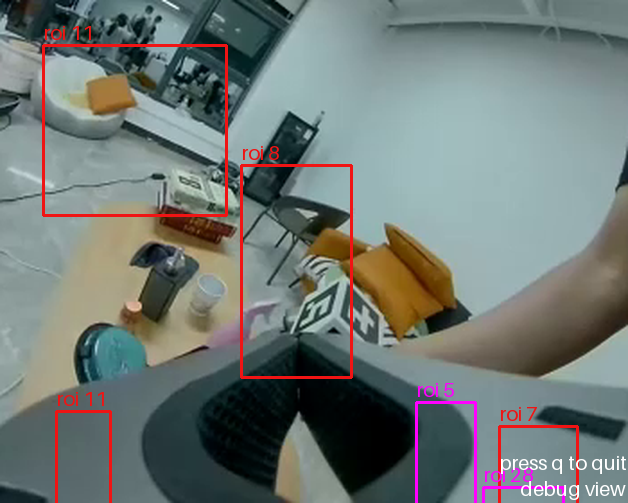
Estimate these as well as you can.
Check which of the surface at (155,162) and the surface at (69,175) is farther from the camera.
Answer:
Of the two, the surface at (155,162) and the surface at (69,175), the farther is the surface at (155,162).
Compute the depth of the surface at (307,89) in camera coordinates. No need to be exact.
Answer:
The surface at (307,89) sits 2.7 m from the camera.
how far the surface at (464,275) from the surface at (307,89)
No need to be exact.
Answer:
Straight-line distance, the surface at (464,275) to the surface at (307,89): 2.5 m.
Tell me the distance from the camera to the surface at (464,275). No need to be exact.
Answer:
The surface at (464,275) is at a depth of 1.7 m.
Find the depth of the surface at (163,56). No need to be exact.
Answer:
The camera is separated from the surface at (163,56) by 2.2 m.
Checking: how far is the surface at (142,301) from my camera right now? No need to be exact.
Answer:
The surface at (142,301) lies at roughly 0.5 m from the camera.
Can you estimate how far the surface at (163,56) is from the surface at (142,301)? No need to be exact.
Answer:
Between the surface at (142,301) and the surface at (163,56), the distance is 3.1 m.
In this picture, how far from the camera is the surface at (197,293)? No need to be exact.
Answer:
From where the picture was taken, the surface at (197,293) is about 0.6 m away.
